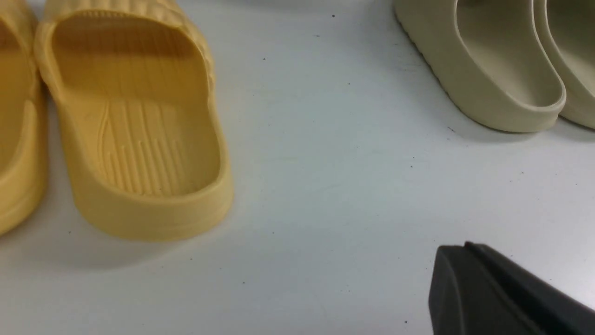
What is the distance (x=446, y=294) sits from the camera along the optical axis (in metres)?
0.10

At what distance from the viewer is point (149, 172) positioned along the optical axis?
23.7 cm

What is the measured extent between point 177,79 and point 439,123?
205 mm

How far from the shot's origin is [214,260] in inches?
8.84

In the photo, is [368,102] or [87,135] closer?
[87,135]

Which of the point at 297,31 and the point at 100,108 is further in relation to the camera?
the point at 297,31

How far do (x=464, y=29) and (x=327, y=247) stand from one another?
0.29 m

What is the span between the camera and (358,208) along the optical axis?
266 millimetres

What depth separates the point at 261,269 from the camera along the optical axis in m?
0.23

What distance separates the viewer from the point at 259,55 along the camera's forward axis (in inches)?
14.13

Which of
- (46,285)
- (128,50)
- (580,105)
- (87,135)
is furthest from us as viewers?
(580,105)

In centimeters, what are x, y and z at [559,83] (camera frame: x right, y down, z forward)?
(21.7, -7.5, 35.2)

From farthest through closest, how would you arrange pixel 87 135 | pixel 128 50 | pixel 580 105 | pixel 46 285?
1. pixel 580 105
2. pixel 128 50
3. pixel 87 135
4. pixel 46 285

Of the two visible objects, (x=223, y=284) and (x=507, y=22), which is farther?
(x=507, y=22)

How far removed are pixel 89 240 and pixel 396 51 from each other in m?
0.31

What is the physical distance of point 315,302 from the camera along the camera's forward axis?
21.8 centimetres

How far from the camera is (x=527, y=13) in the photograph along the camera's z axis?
387 mm

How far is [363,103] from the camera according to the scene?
0.34 meters

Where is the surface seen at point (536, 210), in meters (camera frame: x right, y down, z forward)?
(0.164, 0.026, 0.292)

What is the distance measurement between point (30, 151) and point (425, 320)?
22.7cm

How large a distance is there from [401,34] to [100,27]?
0.912 feet

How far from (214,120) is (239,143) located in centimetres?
3.2

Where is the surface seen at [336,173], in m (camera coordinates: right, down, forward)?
(0.025, 0.001, 0.283)
